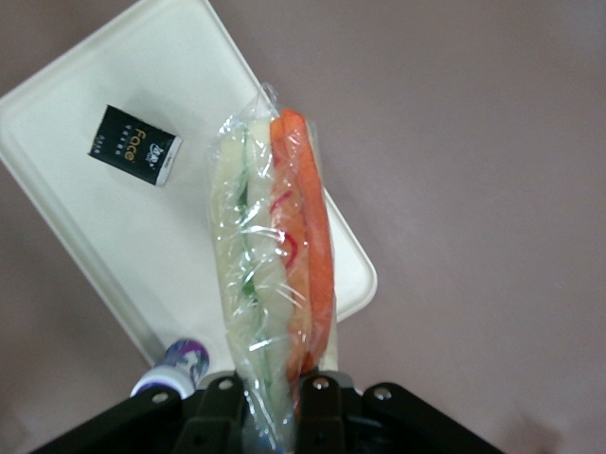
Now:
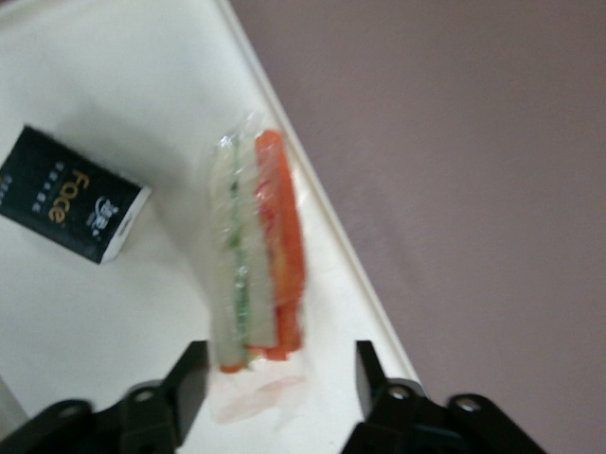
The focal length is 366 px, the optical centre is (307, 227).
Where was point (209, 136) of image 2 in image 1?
[215, 102]
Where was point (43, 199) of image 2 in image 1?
[121, 147]
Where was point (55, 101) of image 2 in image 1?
[121, 90]
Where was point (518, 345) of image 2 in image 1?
[442, 230]
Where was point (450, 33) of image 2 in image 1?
[369, 13]
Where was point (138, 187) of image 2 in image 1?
[173, 135]
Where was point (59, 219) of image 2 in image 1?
[130, 158]
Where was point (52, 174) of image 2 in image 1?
[125, 132]
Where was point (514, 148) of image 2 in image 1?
[424, 88]
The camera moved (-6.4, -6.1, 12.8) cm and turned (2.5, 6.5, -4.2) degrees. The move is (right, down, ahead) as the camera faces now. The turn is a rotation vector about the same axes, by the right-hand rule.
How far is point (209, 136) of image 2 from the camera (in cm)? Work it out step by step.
Match in image 1: (215, 102)
Lens distortion: small
With the camera's turn undone = (215, 102) rotated by (-2.5, -6.5, 4.2) degrees = (180, 108)
Shift in x = 180 - 209 = -29 px
Pixels from centre = 180 - 307 = -127 px
Depth = (focal length * move right - pixels from centre * move ahead) / shift = (366 * (-6.4) - (-127) * 12.8) / (-29) = (-2342.4 - (-1625.6)) / (-29) = -716.8 / (-29) = 24.7 cm
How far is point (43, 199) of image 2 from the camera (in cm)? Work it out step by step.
Match in image 1: (121, 147)
Lens distortion: small
With the camera's turn undone = (121, 147) rotated by (-2.5, -6.5, 4.2) degrees = (74, 143)
Shift in y = 143 - 199 = -56 px
Pixels from centre = 143 - 227 = -84 px
Depth = (focal length * move down - pixels from centre * move ahead) / shift = (366 * (-6.1) - (-84) * 12.8) / (-56) = (-2232.6 - (-1075.2)) / (-56) = -1157.4 / (-56) = 20.7 cm
